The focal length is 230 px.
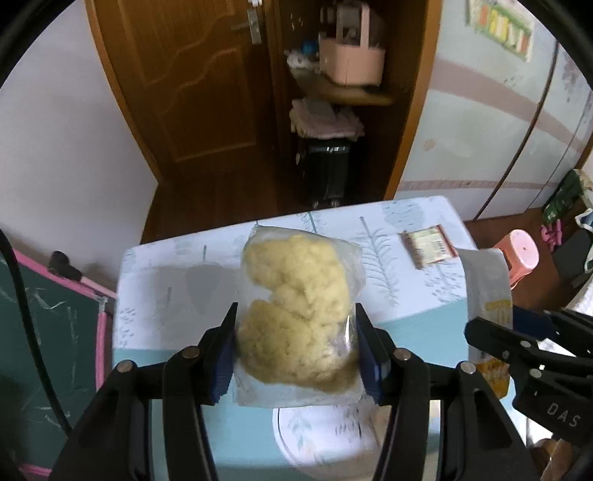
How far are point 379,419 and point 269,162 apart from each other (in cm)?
146.1

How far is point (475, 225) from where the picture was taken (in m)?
1.19

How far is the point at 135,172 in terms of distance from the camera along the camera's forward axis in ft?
3.56

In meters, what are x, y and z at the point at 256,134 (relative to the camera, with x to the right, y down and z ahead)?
(-0.234, -0.630, 1.263)

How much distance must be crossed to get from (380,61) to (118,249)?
1.35 meters

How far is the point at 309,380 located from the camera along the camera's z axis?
84 mm

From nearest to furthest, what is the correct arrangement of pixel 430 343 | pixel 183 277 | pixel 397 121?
pixel 430 343 < pixel 183 277 < pixel 397 121

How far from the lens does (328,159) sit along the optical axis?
3.273 ft

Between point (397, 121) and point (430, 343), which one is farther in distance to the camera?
point (397, 121)

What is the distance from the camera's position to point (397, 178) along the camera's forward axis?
0.82 meters

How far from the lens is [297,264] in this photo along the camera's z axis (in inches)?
3.98

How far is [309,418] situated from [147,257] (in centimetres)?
37.0

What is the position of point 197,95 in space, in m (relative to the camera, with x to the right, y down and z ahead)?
(-0.515, -0.772, 0.977)

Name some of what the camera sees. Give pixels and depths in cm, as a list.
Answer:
- counter (162, 296): 32.1 cm
- white round dish (318, 429): 21.6 cm

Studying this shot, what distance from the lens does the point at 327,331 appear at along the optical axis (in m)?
0.09

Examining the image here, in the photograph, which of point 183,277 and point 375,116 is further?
point 375,116

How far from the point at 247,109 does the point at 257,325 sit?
4.263ft

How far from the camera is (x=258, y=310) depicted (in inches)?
3.66
